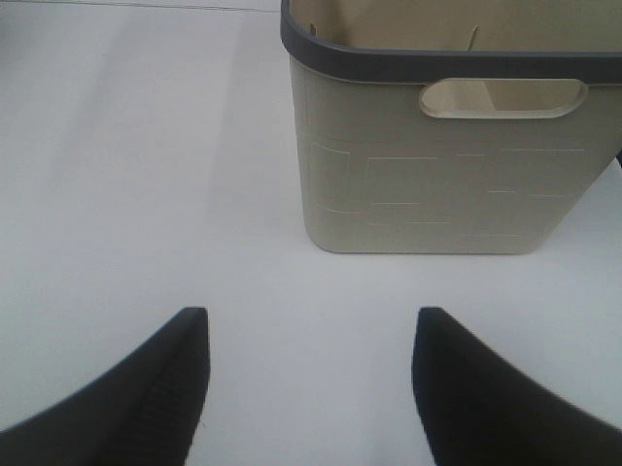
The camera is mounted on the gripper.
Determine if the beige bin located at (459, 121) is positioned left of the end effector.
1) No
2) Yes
1
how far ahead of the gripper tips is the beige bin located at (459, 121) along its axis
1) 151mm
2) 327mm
1
